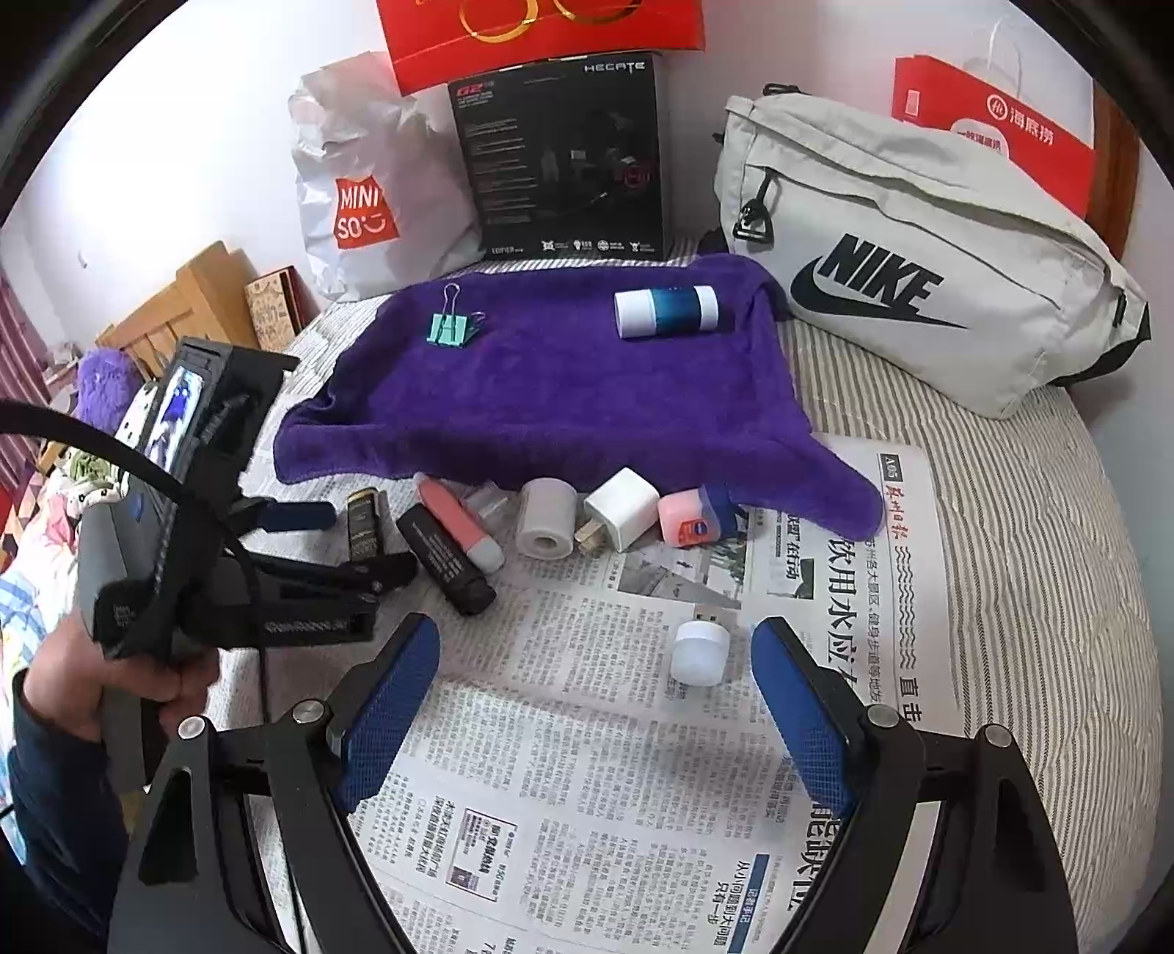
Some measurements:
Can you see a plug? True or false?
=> True.
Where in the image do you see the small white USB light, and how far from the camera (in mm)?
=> <700, 649>, 176 millimetres
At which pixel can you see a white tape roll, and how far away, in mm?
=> <547, 515>, 214 millimetres
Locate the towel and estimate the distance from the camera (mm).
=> <557, 396>, 300 millimetres
